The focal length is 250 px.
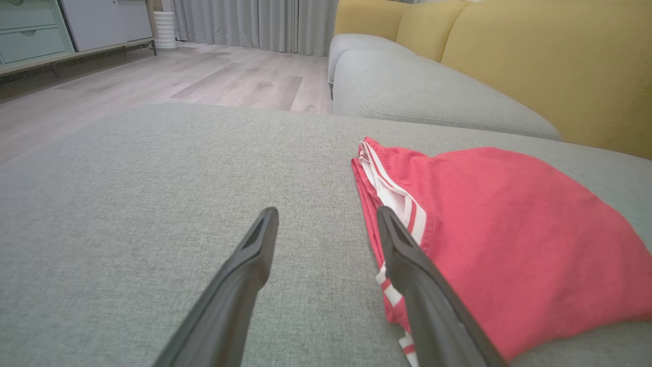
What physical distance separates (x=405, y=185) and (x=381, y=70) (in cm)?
77.7

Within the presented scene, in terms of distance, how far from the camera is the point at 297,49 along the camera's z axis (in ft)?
10.315

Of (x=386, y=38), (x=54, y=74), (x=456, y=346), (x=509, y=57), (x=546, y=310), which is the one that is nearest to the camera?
(x=456, y=346)

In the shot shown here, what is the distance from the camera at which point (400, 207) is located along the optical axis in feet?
0.606

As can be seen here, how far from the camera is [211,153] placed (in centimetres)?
26.1

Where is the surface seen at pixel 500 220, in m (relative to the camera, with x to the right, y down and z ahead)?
(0.123, 0.018, 0.173)

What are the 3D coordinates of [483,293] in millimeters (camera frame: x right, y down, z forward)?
(90, 56, 141)

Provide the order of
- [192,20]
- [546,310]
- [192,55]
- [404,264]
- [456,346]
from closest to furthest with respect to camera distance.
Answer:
[456,346] → [404,264] → [546,310] → [192,55] → [192,20]

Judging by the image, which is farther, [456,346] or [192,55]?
[192,55]

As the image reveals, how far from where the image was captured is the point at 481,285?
0.144 meters

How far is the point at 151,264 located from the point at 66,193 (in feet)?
0.405

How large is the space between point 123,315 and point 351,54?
4.455 feet

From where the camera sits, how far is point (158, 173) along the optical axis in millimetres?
227

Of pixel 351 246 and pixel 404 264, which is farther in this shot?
pixel 351 246

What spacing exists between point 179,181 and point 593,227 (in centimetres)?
32.8

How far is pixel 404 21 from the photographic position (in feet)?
7.141

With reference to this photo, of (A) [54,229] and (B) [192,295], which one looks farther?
(A) [54,229]

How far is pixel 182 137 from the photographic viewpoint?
28.8cm

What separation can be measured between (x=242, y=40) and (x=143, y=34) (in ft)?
4.042

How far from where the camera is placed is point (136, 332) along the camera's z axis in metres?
0.127

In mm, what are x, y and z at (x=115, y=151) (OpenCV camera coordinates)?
(-223, -46, 258)

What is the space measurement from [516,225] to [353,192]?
0.123 m

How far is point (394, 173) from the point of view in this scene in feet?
0.740
